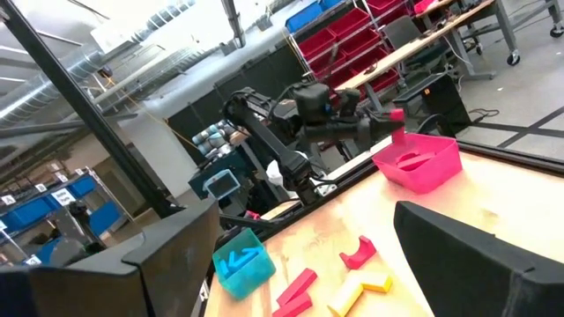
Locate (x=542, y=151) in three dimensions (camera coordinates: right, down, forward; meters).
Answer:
(1.614, -0.059, 1.755)

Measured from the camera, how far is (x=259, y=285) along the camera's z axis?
2.131ft

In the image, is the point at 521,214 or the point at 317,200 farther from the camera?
the point at 317,200

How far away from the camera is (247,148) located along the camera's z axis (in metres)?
2.959

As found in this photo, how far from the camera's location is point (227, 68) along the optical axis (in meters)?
5.132

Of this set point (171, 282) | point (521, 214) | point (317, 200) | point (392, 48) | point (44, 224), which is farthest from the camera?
point (392, 48)

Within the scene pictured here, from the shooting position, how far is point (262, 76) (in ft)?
16.201

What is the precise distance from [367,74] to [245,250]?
2.982 m

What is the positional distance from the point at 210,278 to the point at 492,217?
2.296 ft

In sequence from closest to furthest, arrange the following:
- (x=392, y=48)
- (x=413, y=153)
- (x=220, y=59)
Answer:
(x=413, y=153)
(x=392, y=48)
(x=220, y=59)

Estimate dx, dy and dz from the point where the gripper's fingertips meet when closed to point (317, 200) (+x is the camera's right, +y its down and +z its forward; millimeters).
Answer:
(89, 98, 721)

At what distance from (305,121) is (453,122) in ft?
8.122

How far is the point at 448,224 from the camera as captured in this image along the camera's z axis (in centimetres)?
8.2

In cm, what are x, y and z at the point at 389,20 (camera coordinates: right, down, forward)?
(167.1, -221.3, 446.9)

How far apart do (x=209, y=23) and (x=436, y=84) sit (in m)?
3.440

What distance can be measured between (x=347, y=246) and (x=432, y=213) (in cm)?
54.0

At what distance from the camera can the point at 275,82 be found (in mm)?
4951

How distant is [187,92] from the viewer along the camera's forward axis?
5.200m

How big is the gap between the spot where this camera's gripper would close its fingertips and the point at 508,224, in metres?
0.464

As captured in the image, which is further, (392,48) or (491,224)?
(392,48)

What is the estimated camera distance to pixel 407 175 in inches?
24.16

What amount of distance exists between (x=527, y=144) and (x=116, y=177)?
5547 millimetres

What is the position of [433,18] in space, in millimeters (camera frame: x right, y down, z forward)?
(2152, -2049, 4051)

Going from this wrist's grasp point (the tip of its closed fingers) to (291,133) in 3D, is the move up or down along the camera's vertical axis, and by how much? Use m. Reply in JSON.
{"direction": "up", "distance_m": 0.080}

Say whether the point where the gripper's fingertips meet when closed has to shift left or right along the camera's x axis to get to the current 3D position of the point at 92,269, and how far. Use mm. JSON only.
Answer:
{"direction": "left", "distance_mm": 48}

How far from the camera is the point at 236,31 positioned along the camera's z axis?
465.0 cm

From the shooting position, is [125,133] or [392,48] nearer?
[392,48]
